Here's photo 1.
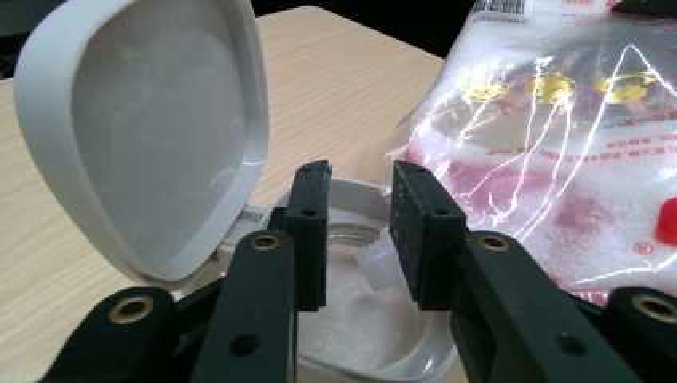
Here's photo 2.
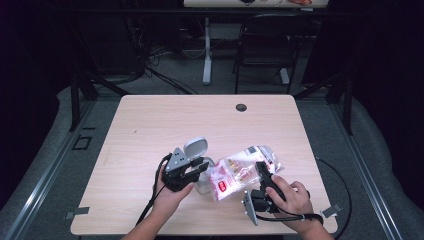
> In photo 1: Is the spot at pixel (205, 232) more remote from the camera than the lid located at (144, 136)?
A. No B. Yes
B. Yes
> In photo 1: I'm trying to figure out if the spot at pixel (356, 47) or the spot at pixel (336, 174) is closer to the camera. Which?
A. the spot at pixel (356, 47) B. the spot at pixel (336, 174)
B. the spot at pixel (336, 174)
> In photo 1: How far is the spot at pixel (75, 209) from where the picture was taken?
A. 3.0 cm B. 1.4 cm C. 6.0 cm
C. 6.0 cm
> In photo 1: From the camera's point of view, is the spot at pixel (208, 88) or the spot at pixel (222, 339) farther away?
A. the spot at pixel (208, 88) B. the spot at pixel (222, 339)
A. the spot at pixel (208, 88)
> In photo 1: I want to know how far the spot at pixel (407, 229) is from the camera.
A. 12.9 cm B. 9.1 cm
B. 9.1 cm
